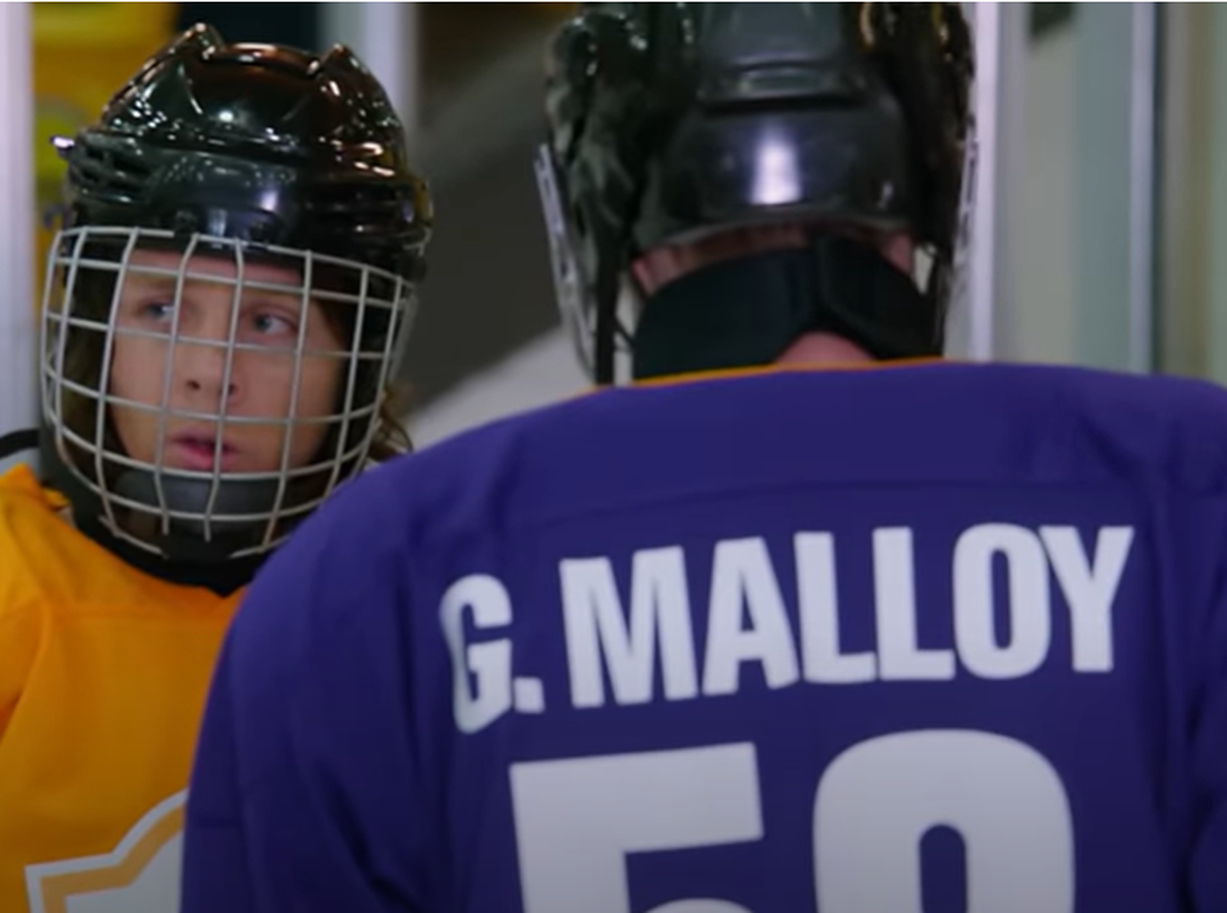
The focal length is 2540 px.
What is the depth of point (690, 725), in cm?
106.9
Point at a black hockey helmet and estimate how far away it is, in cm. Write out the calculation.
Position in the image: (235, 208)
Endpoints: (149, 551), (290, 51)
Apparent size = √((290 - 149)² + (551 - 51)²) = 520 px
Real size ≈ 33.8 cm
Depth = focal length · real size / apparent size = 2540 · 33.8 / 520 = 165.1 cm
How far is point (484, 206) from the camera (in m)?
2.16
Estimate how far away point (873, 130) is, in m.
1.15
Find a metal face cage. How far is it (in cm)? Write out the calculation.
Position in the image: (213, 381)
Endpoints: (41, 378), (385, 384)
Apparent size = √((385 - 41)² + (384 - 378)²) = 344 px
Real size ≈ 22.1 cm
Depth = focal length · real size / apparent size = 2540 · 22.1 / 344 = 163.2 cm
